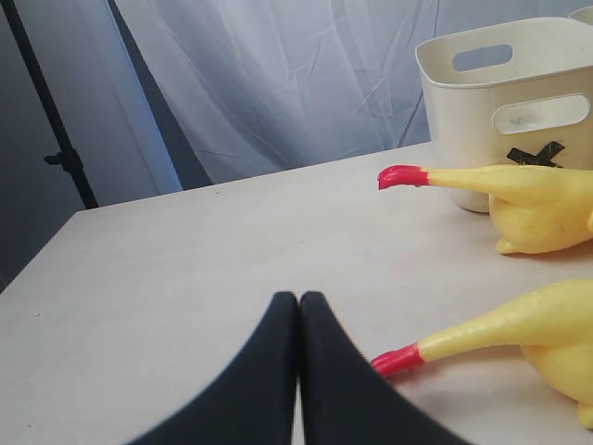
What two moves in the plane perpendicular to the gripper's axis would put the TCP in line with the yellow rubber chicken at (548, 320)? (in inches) 5.4 inches right, 3.1 inches down.
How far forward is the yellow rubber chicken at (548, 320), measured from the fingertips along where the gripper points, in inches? 4.5 inches.
